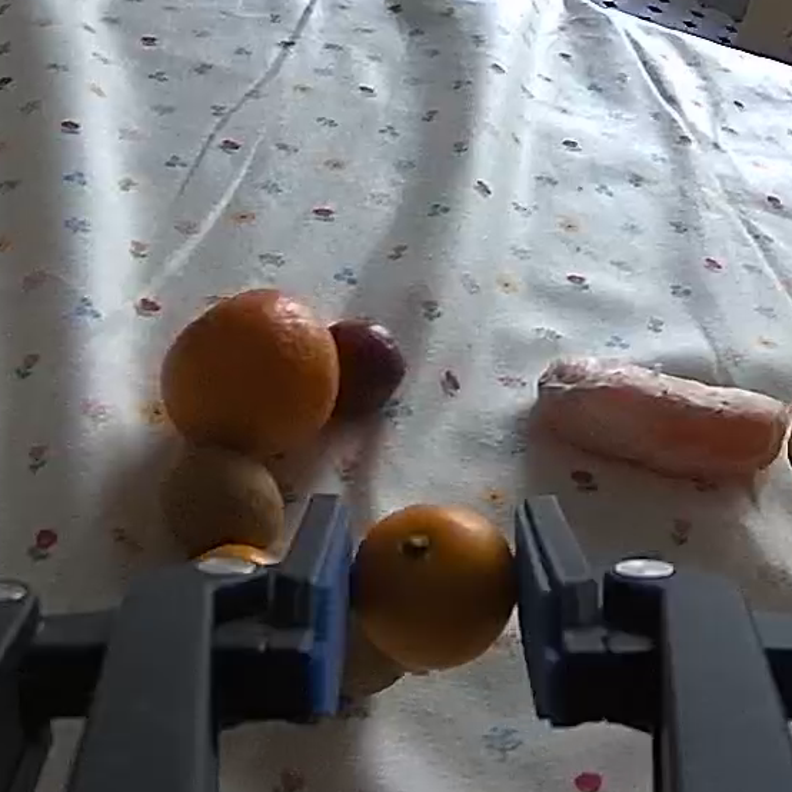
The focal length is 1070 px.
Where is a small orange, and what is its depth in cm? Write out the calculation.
Position in the image: (255, 363)
Endpoints: (162, 373), (338, 373)
Apparent span = 338 − 162 = 176 px
True span ≈ 4.1 cm
Depth = focal length × true span ÷ apparent span = 1070 × 4.1 ÷ 176 = 24.9 cm
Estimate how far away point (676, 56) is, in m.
0.522
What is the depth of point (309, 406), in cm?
24.1
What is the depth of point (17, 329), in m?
0.265
